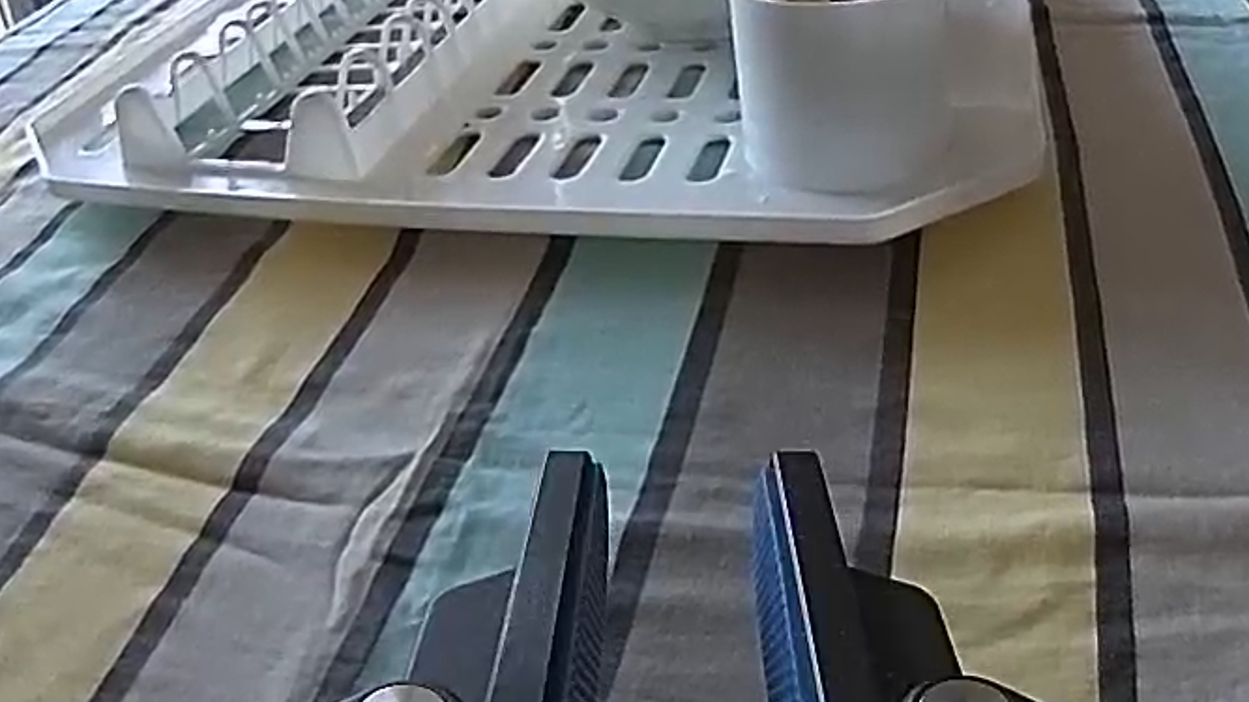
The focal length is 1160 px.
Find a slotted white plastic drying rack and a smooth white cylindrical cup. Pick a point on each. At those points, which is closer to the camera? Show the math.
Slotted white plastic drying rack: pixel (360, 131), depth ≈ 38.9 cm
Smooth white cylindrical cup: pixel (839, 81), depth ≈ 32.9 cm
Depths: 32.9 < 38.9
Closer to the camera: smooth white cylindrical cup
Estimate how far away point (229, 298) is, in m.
0.349
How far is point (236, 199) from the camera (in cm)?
37.2
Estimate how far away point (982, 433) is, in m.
0.268
